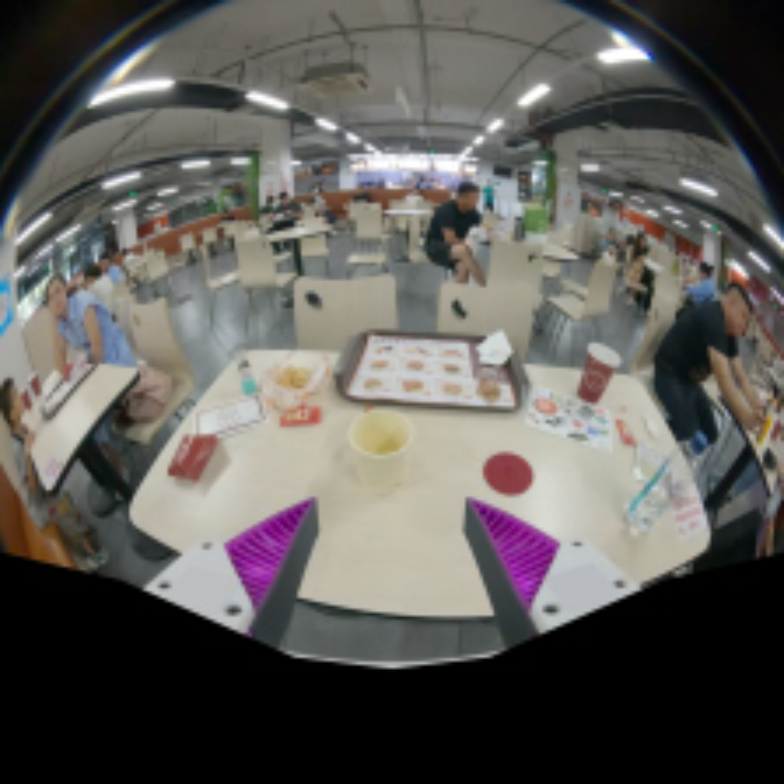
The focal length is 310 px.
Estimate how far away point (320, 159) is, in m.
6.007
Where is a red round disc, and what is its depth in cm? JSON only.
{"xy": [509, 474], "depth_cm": 47.9}
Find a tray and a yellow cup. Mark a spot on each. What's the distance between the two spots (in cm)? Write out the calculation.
Tray: pixel (512, 372), depth: about 68.0 cm
Yellow cup: pixel (379, 442), depth: about 48.2 cm
Difference across the image: about 32.6 cm
Depth difference = 68.0 - 48.2 = 19.8 cm
Distance = sqrt(difference across the image^2 + depth difference^2) = sqrt(32.6^2 + 19.8^2) = 38.1 cm
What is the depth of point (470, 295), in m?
0.883
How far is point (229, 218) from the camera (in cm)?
553.9
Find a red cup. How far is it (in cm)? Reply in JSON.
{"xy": [603, 362], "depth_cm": 54.5}
